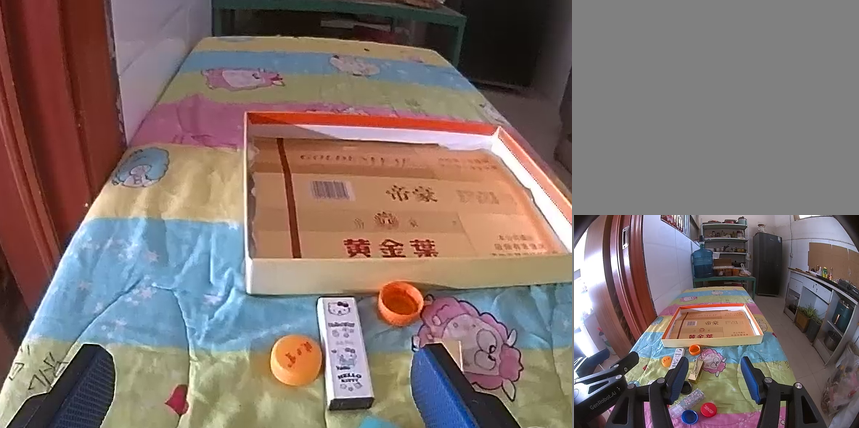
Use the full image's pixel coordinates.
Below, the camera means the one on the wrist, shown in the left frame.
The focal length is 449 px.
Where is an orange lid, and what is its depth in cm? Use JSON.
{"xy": [297, 358], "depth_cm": 24.9}
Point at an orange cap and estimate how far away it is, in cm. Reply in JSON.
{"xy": [400, 302], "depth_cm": 29.4}
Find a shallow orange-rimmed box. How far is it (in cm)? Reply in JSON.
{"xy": [427, 273], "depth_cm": 29.3}
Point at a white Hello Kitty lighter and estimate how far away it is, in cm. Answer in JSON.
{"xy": [345, 354], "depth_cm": 25.2}
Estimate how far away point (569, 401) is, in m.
0.227
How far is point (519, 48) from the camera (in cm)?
210.2
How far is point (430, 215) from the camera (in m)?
0.370
